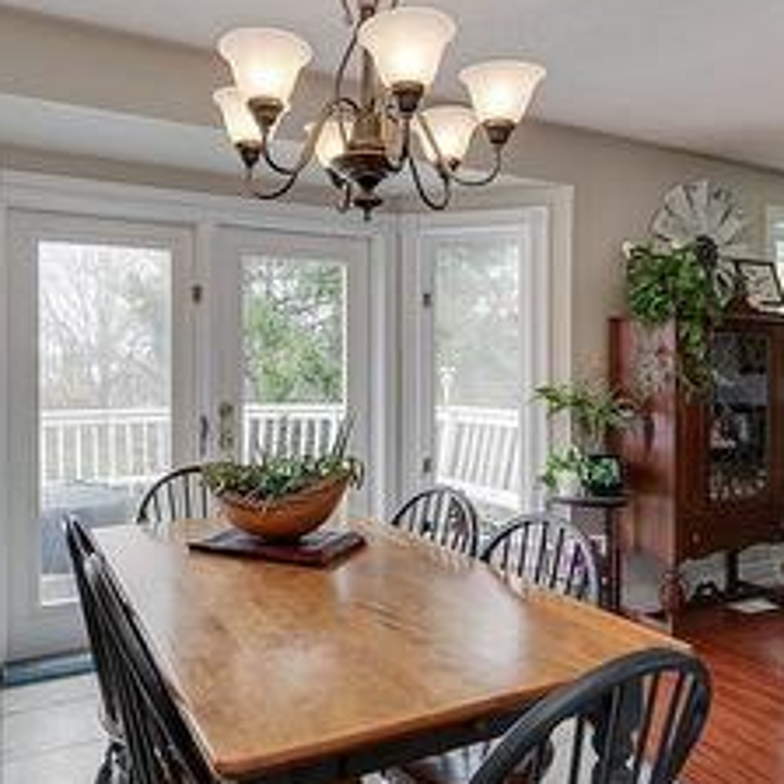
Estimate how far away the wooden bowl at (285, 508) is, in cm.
197.3
